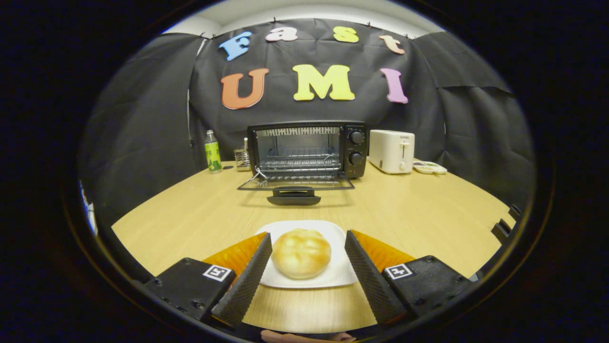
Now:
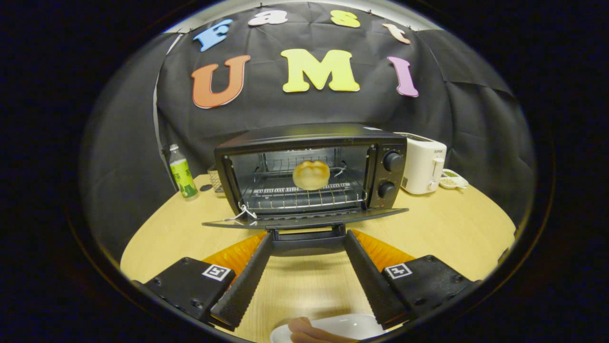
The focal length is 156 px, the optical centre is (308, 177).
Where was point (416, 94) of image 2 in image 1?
[405, 101]
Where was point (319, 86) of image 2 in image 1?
[322, 96]
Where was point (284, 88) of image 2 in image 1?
[295, 97]
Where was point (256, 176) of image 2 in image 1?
[269, 154]
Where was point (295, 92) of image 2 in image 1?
[303, 100]
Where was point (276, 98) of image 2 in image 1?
[288, 105]
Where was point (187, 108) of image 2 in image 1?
[217, 107]
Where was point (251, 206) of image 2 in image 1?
[263, 170]
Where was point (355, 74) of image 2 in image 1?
[351, 85]
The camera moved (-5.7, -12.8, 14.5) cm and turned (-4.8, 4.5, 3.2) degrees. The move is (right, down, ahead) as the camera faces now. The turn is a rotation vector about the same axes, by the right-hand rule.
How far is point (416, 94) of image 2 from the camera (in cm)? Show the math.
Same point in image 1: (405, 101)
Lens distortion: too large to triangulate
Depth by eye ≈ 54.5 cm
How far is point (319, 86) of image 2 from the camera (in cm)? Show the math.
Same point in image 1: (322, 96)
Lens distortion: too large to triangulate
Depth by eye ≈ 54.8 cm
